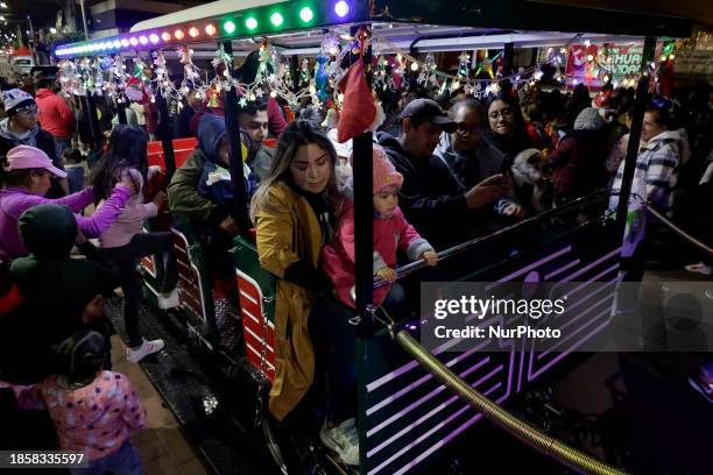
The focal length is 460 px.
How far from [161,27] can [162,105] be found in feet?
2.21

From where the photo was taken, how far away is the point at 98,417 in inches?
84.4

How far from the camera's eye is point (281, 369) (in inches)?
94.2

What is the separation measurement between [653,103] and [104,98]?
723 centimetres

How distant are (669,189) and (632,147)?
1644 millimetres

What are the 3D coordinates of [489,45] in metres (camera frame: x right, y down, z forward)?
(1.18, -1.70, 4.07)

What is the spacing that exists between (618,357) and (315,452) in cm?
263

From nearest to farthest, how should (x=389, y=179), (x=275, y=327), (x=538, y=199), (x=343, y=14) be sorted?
(x=343, y=14) → (x=389, y=179) → (x=275, y=327) → (x=538, y=199)

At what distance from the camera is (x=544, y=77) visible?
576 centimetres

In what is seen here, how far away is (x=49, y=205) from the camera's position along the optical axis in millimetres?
2301

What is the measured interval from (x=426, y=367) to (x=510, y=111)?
7.70 feet

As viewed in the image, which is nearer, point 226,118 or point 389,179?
point 389,179

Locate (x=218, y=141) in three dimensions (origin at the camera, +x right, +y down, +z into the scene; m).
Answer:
(-0.91, -0.63, 3.00)

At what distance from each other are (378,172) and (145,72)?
2.12m

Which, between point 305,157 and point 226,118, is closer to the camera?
point 305,157

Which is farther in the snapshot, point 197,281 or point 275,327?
point 197,281

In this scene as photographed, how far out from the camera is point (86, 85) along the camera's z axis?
418 cm

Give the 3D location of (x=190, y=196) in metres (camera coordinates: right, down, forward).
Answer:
(-1.13, -0.28, 3.11)

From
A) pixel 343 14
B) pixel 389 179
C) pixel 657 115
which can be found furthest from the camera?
pixel 657 115

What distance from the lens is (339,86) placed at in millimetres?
1590

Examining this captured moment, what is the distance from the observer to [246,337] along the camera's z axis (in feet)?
10.2

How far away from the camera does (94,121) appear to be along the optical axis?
4645 mm

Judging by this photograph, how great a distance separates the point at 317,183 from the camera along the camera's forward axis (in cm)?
227
